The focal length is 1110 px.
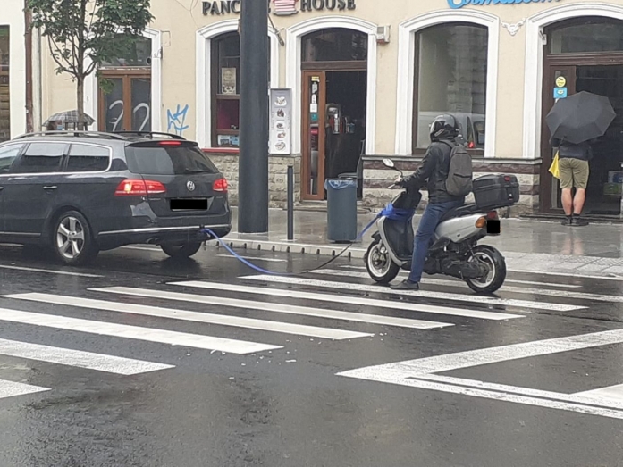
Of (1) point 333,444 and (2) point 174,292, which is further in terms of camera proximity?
(2) point 174,292

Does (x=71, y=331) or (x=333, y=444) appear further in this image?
(x=71, y=331)

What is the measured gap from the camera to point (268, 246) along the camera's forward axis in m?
15.7

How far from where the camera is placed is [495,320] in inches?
377

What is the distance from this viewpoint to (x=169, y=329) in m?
8.91

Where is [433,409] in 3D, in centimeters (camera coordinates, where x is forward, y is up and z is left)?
(634, -100, -69)

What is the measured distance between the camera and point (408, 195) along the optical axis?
11493 millimetres

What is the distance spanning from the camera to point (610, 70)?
60.3ft

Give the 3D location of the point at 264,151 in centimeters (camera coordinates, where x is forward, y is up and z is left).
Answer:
(1714, 127, 73)

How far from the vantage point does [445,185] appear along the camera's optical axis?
11.1m

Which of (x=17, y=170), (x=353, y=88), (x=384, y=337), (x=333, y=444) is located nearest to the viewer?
(x=333, y=444)

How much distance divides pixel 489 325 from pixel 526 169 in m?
9.95

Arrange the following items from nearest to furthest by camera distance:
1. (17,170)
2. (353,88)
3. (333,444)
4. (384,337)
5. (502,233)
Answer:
1. (333,444)
2. (384,337)
3. (17,170)
4. (502,233)
5. (353,88)

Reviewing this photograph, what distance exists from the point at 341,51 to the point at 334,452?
16001 mm

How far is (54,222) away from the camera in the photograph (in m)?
13.6

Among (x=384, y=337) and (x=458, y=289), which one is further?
(x=458, y=289)

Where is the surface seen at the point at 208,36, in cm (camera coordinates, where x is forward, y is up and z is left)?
(2181, 388, 202)

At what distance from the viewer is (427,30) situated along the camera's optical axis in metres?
19.9

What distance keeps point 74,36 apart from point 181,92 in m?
3.43

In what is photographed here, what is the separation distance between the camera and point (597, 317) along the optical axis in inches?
388

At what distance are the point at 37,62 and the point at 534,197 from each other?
11.2 meters

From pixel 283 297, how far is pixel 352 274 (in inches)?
86.3

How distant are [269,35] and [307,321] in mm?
12721
